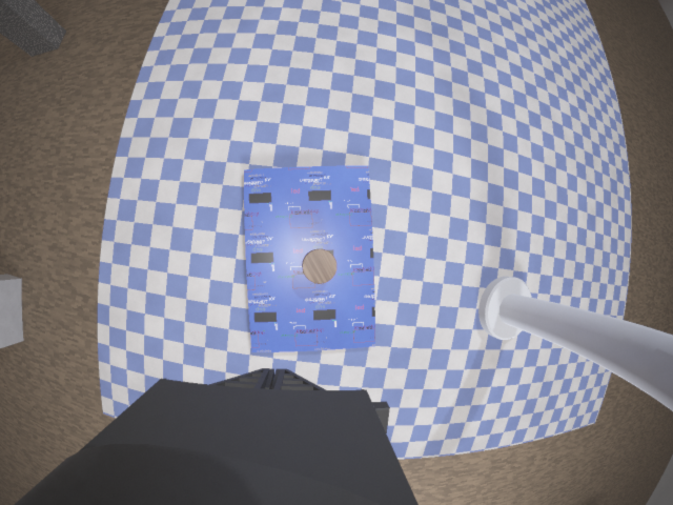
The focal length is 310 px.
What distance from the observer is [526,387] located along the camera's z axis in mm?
419

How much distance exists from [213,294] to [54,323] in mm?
1189

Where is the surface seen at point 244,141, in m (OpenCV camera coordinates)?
(-0.115, -0.142, 0.367)

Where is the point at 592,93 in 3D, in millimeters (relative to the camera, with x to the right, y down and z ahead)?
(554, -333, 446)

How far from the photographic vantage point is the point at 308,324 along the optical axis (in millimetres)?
367

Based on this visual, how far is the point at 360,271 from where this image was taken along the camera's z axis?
37.4 centimetres

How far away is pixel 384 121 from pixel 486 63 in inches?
9.16

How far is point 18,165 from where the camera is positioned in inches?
34.09

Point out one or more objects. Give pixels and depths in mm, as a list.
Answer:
- book (280, 246): 363 mm
- cylinder (319, 266): 339 mm

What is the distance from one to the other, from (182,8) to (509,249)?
635 mm

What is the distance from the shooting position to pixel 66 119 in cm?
90.3

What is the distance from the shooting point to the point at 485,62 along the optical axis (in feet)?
1.346

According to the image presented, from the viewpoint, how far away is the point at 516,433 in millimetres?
420

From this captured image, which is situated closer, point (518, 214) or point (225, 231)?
point (225, 231)

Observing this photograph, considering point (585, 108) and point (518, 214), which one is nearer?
point (518, 214)

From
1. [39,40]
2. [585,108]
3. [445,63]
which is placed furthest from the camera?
[39,40]

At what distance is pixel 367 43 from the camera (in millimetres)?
386

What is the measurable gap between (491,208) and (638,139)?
211.6 centimetres
